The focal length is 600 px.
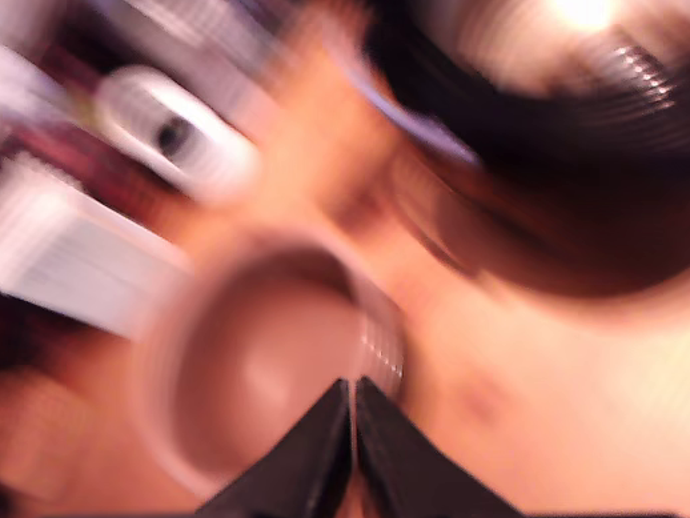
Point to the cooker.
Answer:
[590, 137]

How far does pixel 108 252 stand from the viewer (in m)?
0.526

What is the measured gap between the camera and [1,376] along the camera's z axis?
0.681 metres

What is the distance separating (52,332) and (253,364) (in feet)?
1.076

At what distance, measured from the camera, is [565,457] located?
1.240ft

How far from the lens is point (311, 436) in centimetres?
10.3

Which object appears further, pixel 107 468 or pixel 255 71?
pixel 255 71

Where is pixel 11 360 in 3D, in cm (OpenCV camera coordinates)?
(-38.1, 11.6, 68.1)

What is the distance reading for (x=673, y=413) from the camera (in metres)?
0.361

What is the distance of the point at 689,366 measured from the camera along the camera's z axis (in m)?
0.367

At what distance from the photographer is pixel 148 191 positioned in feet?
2.277

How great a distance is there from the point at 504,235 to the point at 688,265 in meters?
0.121

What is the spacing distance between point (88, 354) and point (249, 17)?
0.417 metres

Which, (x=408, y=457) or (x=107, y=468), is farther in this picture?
(x=107, y=468)

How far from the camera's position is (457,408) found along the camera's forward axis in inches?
16.60

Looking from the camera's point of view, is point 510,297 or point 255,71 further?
point 255,71

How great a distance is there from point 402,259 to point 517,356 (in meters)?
0.124

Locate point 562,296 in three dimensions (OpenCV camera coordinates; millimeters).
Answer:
(149, 26, 420)
